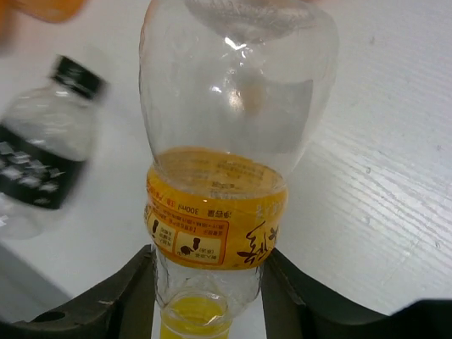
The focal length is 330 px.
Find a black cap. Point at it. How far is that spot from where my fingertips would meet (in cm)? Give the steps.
Where the fingertips would meet: at (208, 254), depth: about 14.9 cm
Black cap: at (78, 77), depth: about 22.5 cm
Ahead = object depth - fingertip depth = 22.5 - 14.9 = 7.6 cm
Right of the fingertips: about -8.9 cm
Down from the fingertips: about -10.8 cm
Straight-line distance = sqrt(ahead^2 + right^2 + down^2) = sqrt(7.6^2 + (-8.9)^2 + (-10.8)^2) = 15.9 cm
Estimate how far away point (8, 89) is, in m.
0.283
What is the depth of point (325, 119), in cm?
21.1
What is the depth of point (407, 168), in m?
0.199
